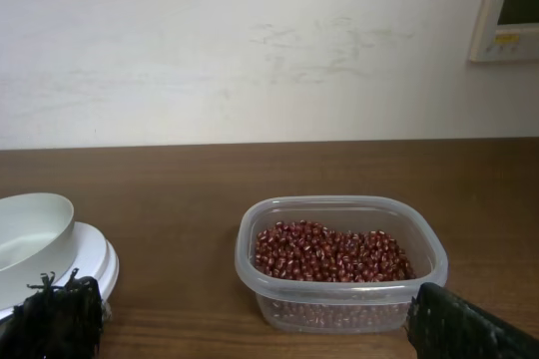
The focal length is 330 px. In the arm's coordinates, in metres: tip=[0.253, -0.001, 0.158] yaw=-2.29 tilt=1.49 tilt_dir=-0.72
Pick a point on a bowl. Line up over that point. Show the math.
Bowl: pixel (9, 243)
Going straight down, the gripper lands: below the image
Offset right in the image ≈ -0.257 m
Offset up in the image ≈ 0.180 m
Image right, in the arm's axes = (cos(yaw), sin(yaw)) = (cos(-2.29), sin(-2.29)) = (-0.659, -0.752)
Image up, in the arm's axes = (-sin(yaw), cos(yaw)) = (0.752, -0.659)
Move = offset right × image right + offset up × image up = -0.257 × (-0.659, -0.752) + 0.180 × (0.752, -0.659) = (0.305, 0.075) m
New position = tip + move = (0.253, -0.001) + (0.305, 0.075) = (0.558, 0.074) m
Length of the move = √(0.305² + 0.075²) = 0.314 m
Lined up to begin with (within 0.02 m)? 0.314 ≥ 0.02, so no
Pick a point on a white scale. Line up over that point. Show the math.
White scale: pixel (96, 260)
Going straight down, the gripper lands: below the image
Offset right in the image ≈ -0.164 m
Offset up in the image ≈ 0.163 m
Image right, in the arm's axes = (cos(yaw), sin(yaw)) = (cos(-2.29), sin(-2.29)) = (-0.659, -0.752)
Image up, in the arm's axes = (-sin(yaw), cos(yaw)) = (0.752, -0.659)
Move = offset right × image right + offset up × image up = -0.164 × (-0.659, -0.752) + 0.163 × (0.752, -0.659) = (0.231, 0.016) m
New position = tip + move = (0.253, -0.001) + (0.231, 0.016) = (0.484, 0.015) m
Length of the move = √(0.231² + 0.016²) = 0.232 m
Lined up to begin with (within 0.02 m)? 0.232 ≥ 0.02, so no
